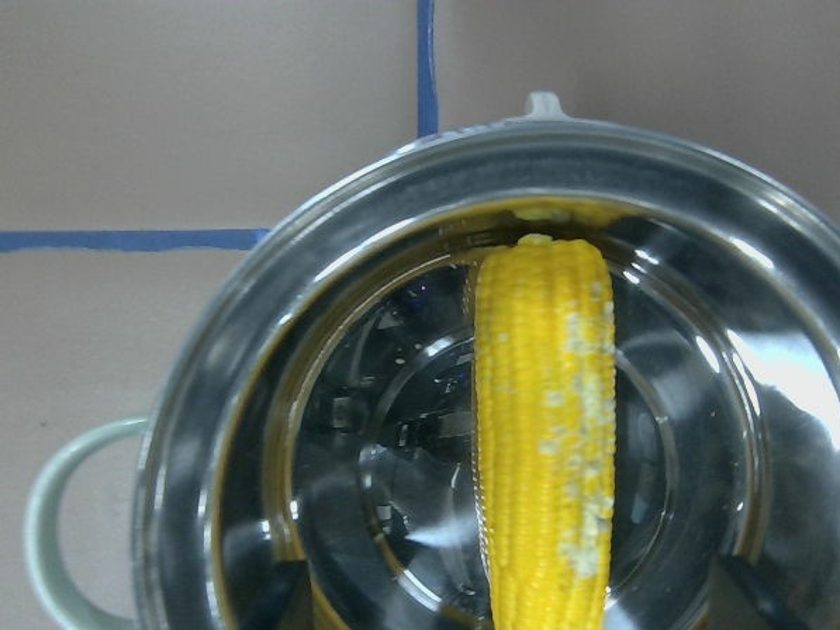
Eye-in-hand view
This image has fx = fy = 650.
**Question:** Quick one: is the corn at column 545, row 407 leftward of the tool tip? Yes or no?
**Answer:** no

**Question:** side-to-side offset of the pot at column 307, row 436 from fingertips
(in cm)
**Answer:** Estimate: 6.8 cm left.

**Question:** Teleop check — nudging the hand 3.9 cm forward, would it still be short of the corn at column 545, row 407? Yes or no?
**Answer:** yes

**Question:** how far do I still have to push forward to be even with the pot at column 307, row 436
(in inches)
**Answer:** The pot at column 307, row 436: 3.3 in.

